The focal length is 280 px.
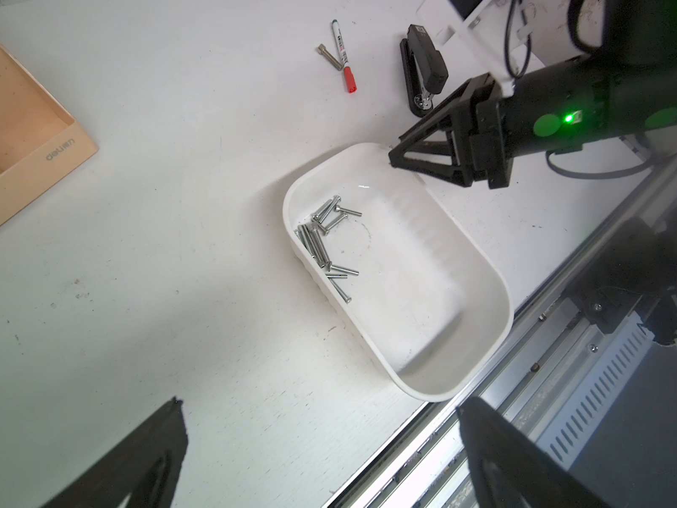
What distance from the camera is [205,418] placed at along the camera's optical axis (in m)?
0.267

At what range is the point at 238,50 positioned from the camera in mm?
418

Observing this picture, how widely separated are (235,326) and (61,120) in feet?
1.005

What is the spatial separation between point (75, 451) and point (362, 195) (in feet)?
1.232

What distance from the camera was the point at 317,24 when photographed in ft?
1.538

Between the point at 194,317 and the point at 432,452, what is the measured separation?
0.278 meters

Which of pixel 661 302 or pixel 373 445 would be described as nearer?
pixel 373 445

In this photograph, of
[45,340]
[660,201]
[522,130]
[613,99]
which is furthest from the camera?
[660,201]

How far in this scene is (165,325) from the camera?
0.284m

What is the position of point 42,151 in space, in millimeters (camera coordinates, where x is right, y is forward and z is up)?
(-297, 270, 96)

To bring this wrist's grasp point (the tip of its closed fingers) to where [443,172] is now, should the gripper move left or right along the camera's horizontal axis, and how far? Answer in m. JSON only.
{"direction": "right", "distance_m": 0.101}

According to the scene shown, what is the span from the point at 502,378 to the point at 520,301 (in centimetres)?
9.7

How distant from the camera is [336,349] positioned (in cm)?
31.1

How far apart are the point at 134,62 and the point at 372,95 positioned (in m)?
0.339

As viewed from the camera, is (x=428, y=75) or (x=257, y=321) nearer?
(x=257, y=321)

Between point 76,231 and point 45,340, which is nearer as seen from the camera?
point 45,340

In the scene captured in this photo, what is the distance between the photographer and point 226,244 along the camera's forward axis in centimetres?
32.2

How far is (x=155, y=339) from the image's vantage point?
278 millimetres

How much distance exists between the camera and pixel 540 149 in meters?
0.225

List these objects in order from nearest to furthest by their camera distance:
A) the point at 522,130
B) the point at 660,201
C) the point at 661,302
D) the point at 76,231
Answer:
the point at 522,130 → the point at 76,231 → the point at 661,302 → the point at 660,201

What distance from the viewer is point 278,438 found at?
0.274 metres

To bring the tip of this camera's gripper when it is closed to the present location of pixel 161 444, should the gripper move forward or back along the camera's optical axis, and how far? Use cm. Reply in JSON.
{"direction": "back", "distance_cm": 1.7}

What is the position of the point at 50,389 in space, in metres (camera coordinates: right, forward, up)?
(-0.262, 0.248, -0.116)

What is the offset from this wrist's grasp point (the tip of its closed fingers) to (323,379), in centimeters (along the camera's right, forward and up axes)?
(-1.2, 20.3, -7.3)

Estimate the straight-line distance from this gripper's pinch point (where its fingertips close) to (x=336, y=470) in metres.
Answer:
0.232

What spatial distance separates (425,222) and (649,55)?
0.205 meters

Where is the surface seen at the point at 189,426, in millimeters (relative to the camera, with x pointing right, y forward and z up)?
(-140, 263, -151)
